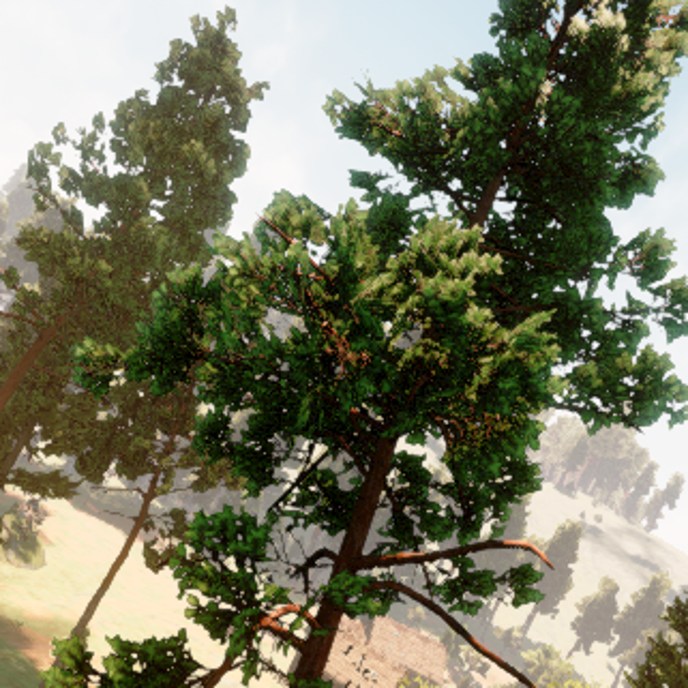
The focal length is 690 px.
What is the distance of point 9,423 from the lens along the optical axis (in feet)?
160

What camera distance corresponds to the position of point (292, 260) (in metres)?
8.05

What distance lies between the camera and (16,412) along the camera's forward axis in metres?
51.2

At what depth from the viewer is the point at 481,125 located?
11505 mm

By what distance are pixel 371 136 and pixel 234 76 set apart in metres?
32.2

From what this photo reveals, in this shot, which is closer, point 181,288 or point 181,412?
point 181,288

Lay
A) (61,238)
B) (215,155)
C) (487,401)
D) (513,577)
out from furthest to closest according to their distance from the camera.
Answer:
(215,155) → (61,238) → (513,577) → (487,401)

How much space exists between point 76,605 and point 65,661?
2615 inches

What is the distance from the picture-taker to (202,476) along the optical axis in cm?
4414

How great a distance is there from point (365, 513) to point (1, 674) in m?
41.9

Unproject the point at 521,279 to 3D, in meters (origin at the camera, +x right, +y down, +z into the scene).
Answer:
(3.21, -1.13, 12.84)

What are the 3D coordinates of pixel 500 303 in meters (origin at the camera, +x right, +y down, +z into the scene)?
(2.86, -0.71, 12.94)

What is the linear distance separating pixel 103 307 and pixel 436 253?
3492 centimetres

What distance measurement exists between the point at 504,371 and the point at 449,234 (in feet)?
5.87

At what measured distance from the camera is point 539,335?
665 centimetres

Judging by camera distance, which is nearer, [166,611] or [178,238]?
[178,238]

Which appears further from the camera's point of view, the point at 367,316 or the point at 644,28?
the point at 644,28

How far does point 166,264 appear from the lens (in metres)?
45.8

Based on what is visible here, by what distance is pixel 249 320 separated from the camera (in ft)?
42.1

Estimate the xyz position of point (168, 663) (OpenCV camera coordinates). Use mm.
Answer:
(-2071, 3761, 7694)

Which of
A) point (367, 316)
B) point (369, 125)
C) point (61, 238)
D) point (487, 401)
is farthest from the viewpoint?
point (61, 238)

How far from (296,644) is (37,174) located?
36.9m

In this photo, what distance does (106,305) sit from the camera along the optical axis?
128ft
